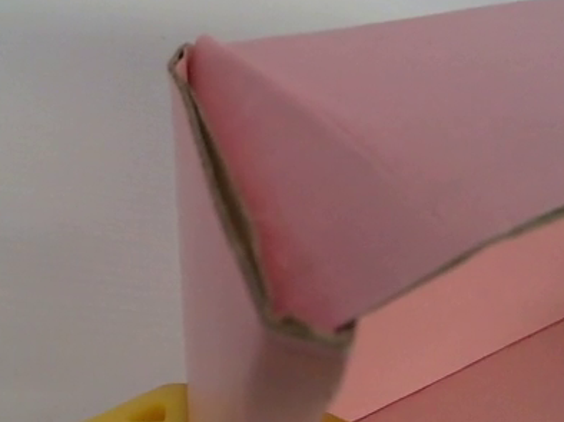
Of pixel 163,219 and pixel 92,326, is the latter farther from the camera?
Nope
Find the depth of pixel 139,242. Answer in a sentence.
Its depth is about 22.4cm.
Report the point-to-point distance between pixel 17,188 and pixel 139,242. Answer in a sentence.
That's roughly 5.2cm.
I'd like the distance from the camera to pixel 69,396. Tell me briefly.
18.7cm or so.
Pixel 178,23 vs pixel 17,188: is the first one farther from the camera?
Yep
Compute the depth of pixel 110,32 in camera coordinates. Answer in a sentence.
Its depth is about 25.7cm.
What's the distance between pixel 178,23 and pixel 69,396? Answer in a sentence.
My estimate is 18.6cm.
